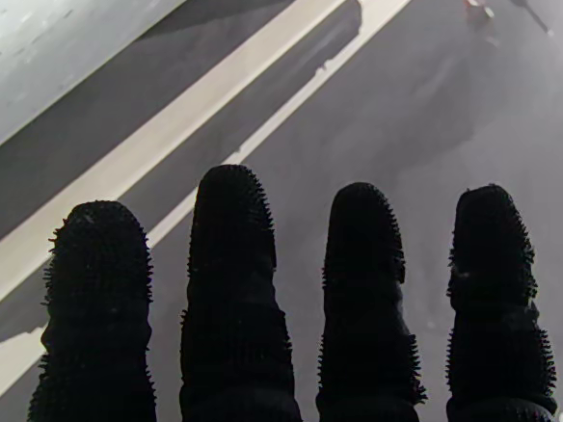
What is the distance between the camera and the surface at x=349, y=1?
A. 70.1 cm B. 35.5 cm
A
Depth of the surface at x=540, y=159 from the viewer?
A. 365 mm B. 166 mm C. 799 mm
C
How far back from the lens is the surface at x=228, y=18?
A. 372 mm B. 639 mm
B
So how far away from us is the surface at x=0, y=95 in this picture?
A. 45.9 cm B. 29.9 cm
A
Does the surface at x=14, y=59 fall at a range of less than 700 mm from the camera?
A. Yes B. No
A
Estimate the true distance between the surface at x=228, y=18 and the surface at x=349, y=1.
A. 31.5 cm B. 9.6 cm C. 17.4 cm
C
